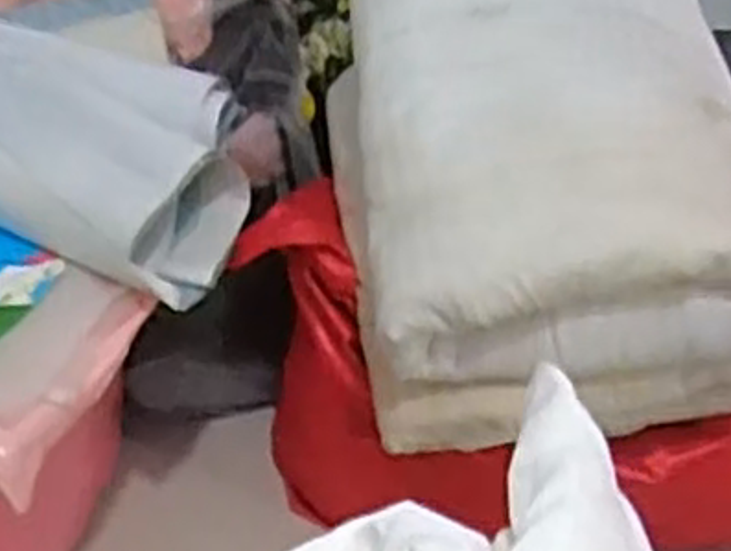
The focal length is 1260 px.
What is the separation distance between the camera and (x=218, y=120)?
1187 millimetres

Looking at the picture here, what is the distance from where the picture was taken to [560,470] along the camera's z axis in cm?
42.2

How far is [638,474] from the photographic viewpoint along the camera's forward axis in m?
1.23

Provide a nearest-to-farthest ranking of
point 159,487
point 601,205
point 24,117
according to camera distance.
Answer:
point 601,205 → point 24,117 → point 159,487

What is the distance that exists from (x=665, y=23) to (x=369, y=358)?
0.44m

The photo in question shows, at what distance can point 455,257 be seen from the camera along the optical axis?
3.396 feet

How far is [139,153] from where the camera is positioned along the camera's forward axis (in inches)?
43.39

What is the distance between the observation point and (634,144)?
108.4 cm

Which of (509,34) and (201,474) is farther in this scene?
(201,474)

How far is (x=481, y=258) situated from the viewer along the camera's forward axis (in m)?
1.03

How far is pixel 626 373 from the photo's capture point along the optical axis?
112.6cm

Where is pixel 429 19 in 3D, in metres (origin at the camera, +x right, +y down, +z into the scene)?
(0.059, -0.234, 1.158)

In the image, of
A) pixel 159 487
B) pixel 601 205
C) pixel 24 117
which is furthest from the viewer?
pixel 159 487

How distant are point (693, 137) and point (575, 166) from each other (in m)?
0.17

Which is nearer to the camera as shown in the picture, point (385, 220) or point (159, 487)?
point (385, 220)

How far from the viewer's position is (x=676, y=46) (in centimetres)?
123.1

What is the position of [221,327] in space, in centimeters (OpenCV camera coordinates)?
(-16.7, 6.0, 147.1)

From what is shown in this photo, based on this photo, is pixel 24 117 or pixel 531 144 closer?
pixel 531 144

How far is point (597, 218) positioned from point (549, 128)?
9.3 cm

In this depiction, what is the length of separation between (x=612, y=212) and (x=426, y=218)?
0.15m

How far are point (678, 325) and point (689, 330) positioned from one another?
0.02 metres

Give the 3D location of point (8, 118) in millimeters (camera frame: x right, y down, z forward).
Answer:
(-327, -143, 1168)

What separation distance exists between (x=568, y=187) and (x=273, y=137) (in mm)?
439
